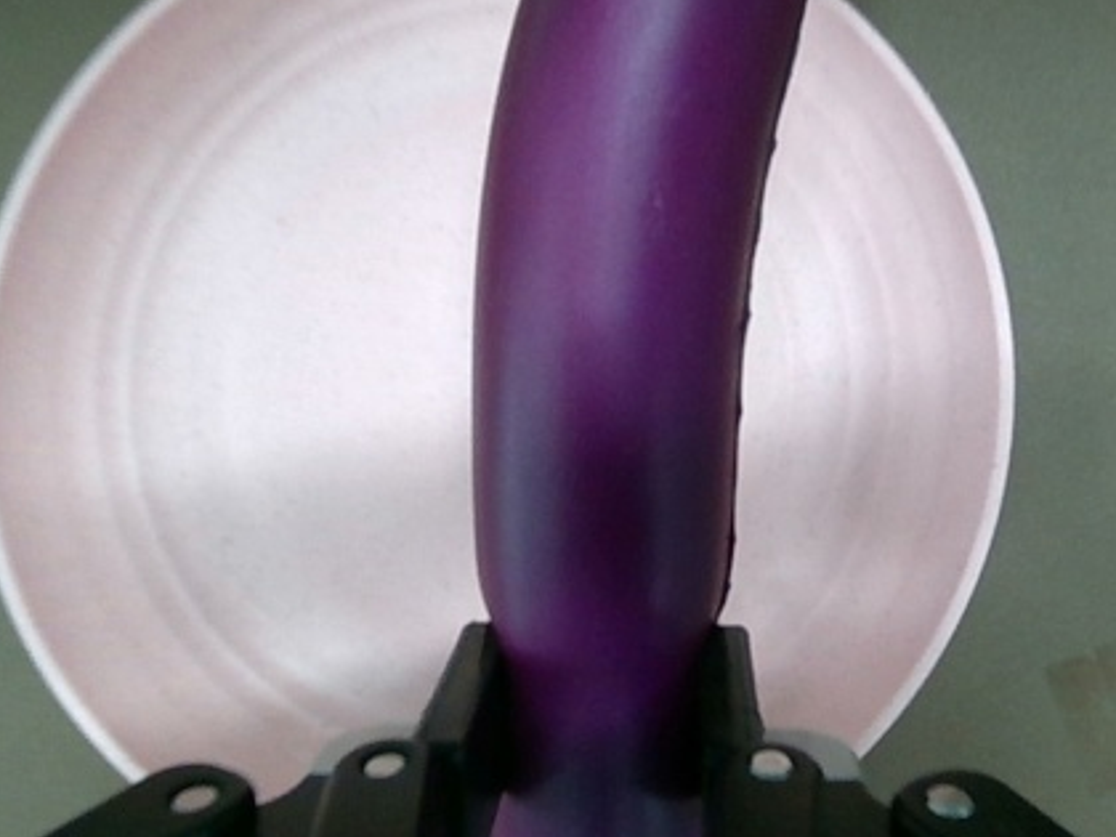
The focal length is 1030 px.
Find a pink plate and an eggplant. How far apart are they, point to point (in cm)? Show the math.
Pink plate: at (219, 349), depth: about 21.3 cm
Eggplant: at (662, 6), depth: about 10.7 cm
Gap across the image: about 10.1 cm
Depth gap = 21.3 - 10.7 = 10.6 cm
Straight-line distance = sqrt(gap across the image^2 + depth gap^2) = sqrt(10.1^2 + 10.6^2) = 14.6 cm
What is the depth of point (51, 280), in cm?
20.4
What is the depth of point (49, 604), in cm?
19.1
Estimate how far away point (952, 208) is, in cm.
20.2
